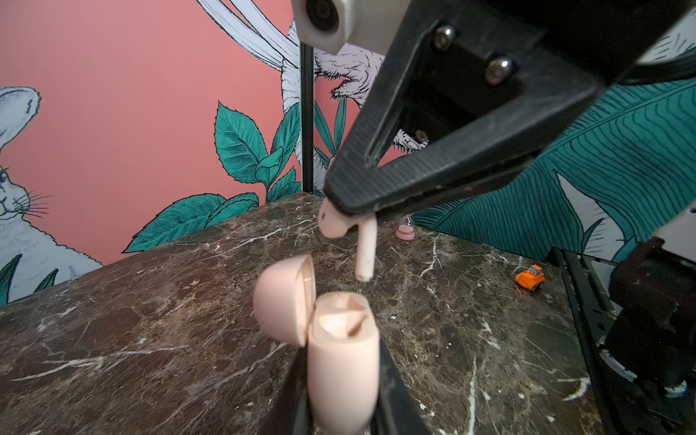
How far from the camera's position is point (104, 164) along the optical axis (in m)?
0.450

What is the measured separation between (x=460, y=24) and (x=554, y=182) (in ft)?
2.028

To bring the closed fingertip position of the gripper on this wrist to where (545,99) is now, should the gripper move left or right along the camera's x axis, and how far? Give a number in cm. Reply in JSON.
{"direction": "right", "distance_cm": 6.0}

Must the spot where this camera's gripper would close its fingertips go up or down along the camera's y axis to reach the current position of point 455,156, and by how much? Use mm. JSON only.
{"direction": "up", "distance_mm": 66}

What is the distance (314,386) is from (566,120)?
101mm

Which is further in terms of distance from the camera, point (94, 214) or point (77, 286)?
point (94, 214)

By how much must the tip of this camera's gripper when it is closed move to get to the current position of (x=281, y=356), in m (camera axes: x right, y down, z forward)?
(-0.073, 0.120, 0.210)

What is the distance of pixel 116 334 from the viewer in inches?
12.64

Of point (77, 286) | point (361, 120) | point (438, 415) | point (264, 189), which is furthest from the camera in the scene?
point (264, 189)

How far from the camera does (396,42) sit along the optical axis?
0.086 meters

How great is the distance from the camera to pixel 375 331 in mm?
70

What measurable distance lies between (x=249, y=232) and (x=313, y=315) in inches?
21.33

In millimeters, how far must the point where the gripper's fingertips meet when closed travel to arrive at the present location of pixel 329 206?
54

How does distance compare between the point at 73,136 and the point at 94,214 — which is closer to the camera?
the point at 73,136

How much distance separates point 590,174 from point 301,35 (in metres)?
0.639

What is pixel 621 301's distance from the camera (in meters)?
0.284

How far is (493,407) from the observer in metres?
0.261

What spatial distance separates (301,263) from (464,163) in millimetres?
58

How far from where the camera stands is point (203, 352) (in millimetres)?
304

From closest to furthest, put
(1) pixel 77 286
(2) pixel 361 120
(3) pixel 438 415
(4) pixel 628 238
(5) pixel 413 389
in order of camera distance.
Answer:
(2) pixel 361 120 < (3) pixel 438 415 < (5) pixel 413 389 < (1) pixel 77 286 < (4) pixel 628 238

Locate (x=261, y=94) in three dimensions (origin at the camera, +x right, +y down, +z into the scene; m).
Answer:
(-0.224, -0.306, 0.694)

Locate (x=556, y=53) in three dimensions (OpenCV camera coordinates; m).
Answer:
(0.064, -0.043, 0.072)

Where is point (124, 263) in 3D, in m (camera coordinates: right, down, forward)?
(-0.401, 0.093, 0.453)

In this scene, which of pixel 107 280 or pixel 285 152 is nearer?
pixel 107 280

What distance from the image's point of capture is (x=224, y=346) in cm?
31.2

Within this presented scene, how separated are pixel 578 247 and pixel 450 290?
0.358 metres

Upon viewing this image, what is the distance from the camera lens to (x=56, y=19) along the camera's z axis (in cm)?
37.1
